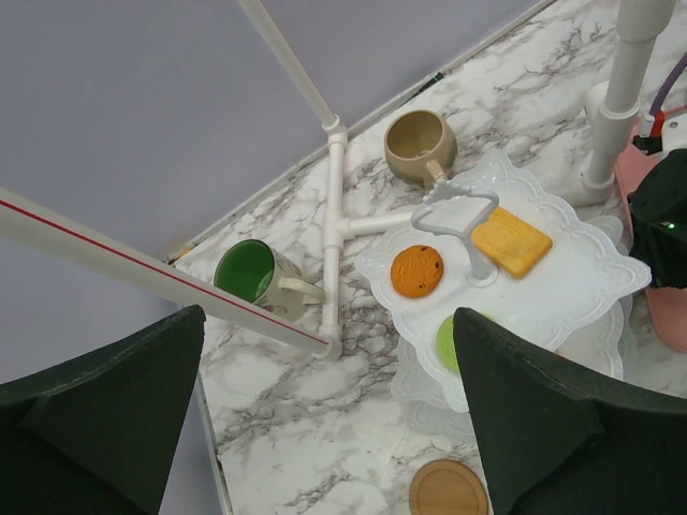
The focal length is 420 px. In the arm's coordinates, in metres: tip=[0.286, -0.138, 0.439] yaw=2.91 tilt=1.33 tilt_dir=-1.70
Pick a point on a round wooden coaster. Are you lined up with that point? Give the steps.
Round wooden coaster: pixel (444, 488)
Going straight down, the gripper lands at: (476, 415)
Gap right in the image ≈ -0.045 m
Gap up in the image ≈ -0.079 m
Image right, in the arm's axes = (cos(yaw), sin(yaw)) = (cos(2.91), sin(2.91)) = (-0.973, 0.230)
Image up, in the arm's axes = (-sin(yaw), cos(yaw)) = (-0.230, -0.973)
Move = gap right × image right + gap up × image up = -0.045 × (-0.973, 0.230) + (-0.079) × (-0.230, -0.973) = (0.062, 0.067) m
Target = tip + move = (0.286, -0.138) + (0.062, 0.067) = (0.348, -0.071) m
Distance to move = √(0.062² + 0.067²) = 0.091 m
Lined up (within 0.02 m)? 0.091 ≥ 0.02, so no
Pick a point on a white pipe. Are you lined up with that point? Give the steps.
White pipe: pixel (27, 222)
Going straight down, the gripper lands at: (476, 415)
Gap right in the image ≈ -0.172 m
Gap up in the image ≈ 0.068 m
Image right, in the arm's axes = (cos(yaw), sin(yaw)) = (cos(2.91), sin(2.91)) = (-0.973, 0.230)
Image up, in the arm's axes = (-sin(yaw), cos(yaw)) = (-0.230, -0.973)
Move = gap right × image right + gap up × image up = -0.172 × (-0.973, 0.230) + 0.068 × (-0.230, -0.973) = (0.152, -0.106) m
Target = tip + move = (0.286, -0.138) + (0.152, -0.106) = (0.438, -0.244) m
Distance to move = √(0.152² + (-0.106)²) = 0.185 m
Lined up (within 0.02 m)? 0.185 ≥ 0.02, so no
